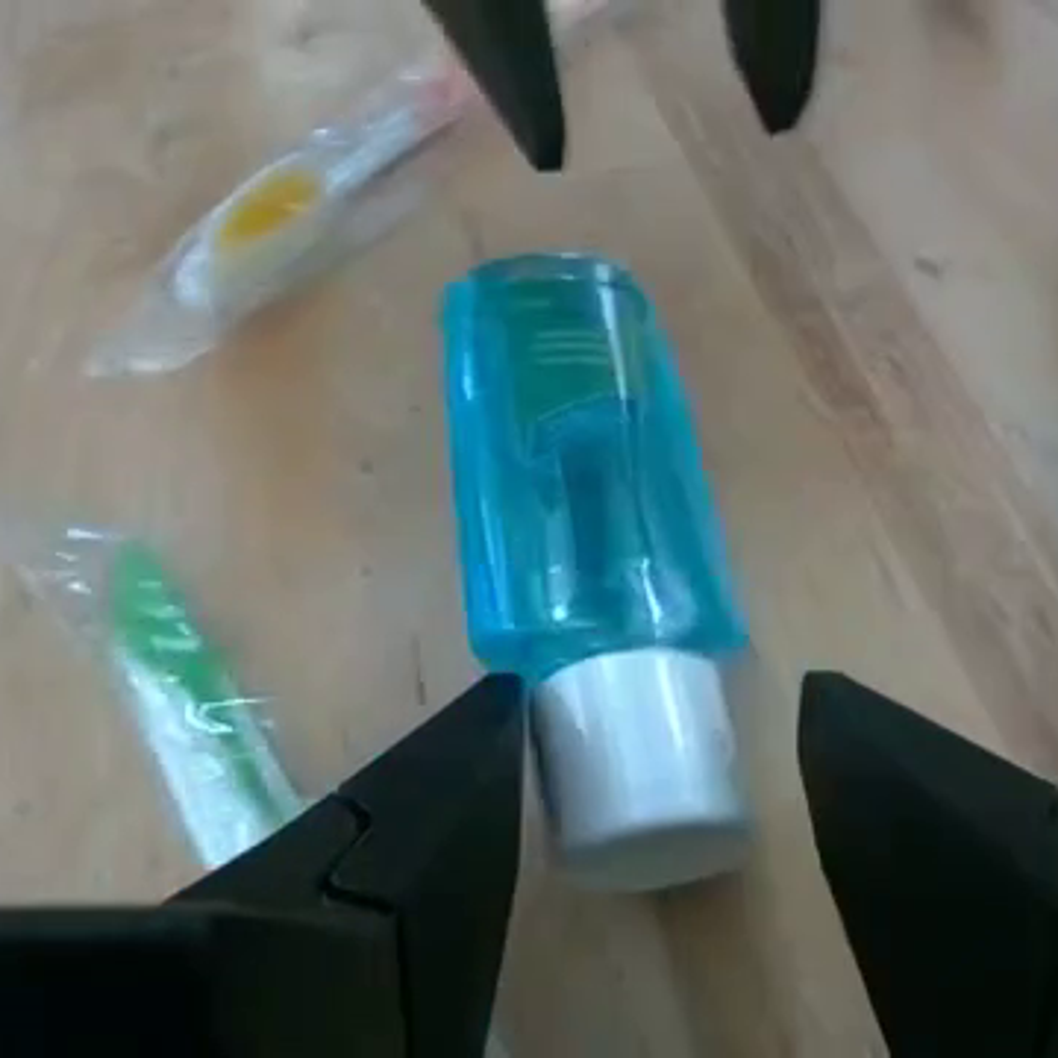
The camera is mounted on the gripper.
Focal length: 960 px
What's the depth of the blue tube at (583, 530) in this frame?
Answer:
115 millimeters.
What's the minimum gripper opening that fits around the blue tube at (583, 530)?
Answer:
34 millimeters.
